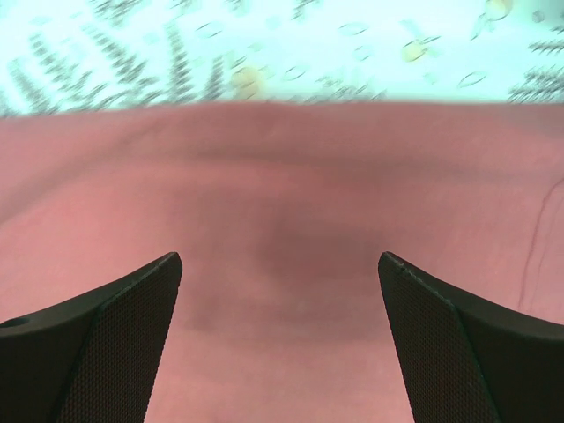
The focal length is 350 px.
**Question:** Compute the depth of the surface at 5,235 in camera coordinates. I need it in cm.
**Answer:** 20.4 centimeters

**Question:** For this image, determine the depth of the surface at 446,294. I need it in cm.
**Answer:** 9.6 centimeters

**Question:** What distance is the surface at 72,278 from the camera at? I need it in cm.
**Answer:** 20.7 centimeters

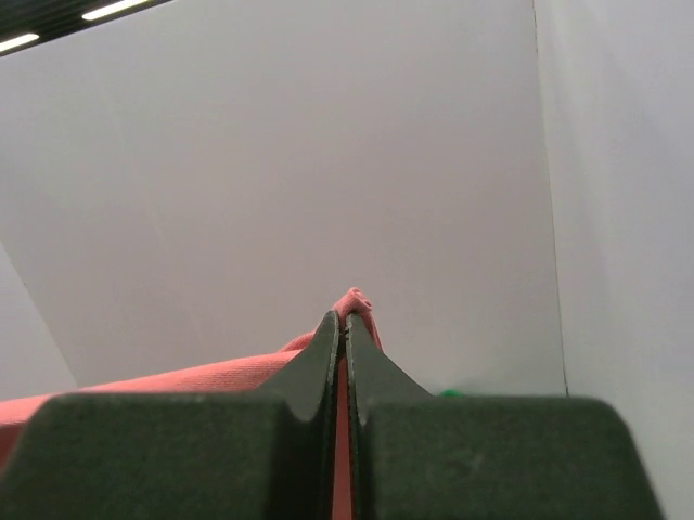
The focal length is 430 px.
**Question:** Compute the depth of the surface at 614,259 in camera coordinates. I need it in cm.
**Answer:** 58.0 centimeters

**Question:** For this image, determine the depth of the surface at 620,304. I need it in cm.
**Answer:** 58.4 centimeters

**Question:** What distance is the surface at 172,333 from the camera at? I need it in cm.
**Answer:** 103.3 centimeters

